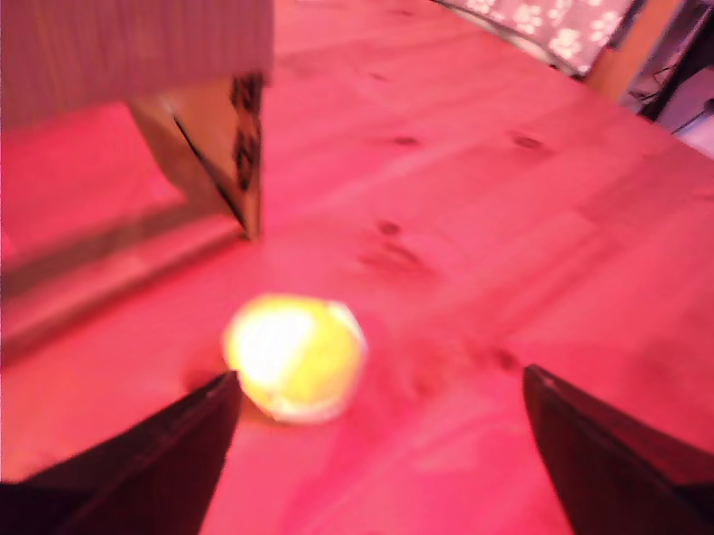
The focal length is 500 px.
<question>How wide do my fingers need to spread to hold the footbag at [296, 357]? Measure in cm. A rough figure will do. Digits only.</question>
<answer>6</answer>
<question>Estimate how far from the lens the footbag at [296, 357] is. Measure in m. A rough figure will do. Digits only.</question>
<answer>0.21</answer>
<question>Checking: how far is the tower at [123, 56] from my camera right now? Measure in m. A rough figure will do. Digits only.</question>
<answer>0.18</answer>
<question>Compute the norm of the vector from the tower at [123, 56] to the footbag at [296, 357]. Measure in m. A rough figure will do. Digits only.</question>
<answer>0.13</answer>
